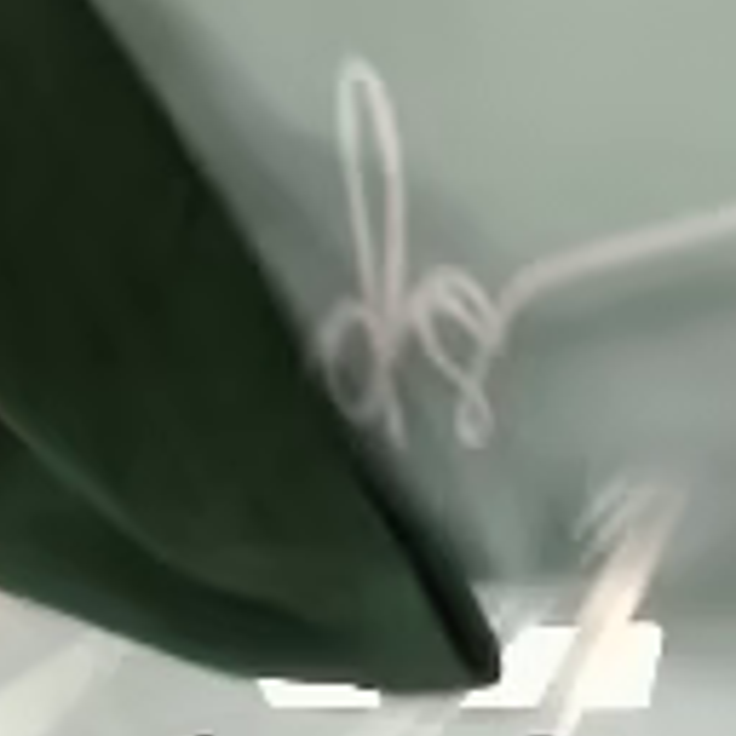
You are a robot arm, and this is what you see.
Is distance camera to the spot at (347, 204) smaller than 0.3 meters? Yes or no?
Yes
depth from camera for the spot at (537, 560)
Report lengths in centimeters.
18.3
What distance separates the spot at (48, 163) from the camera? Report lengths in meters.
0.181
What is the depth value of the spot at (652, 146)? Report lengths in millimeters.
147
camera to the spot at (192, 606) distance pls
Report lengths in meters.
0.211
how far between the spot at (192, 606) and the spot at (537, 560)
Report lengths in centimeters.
6.0
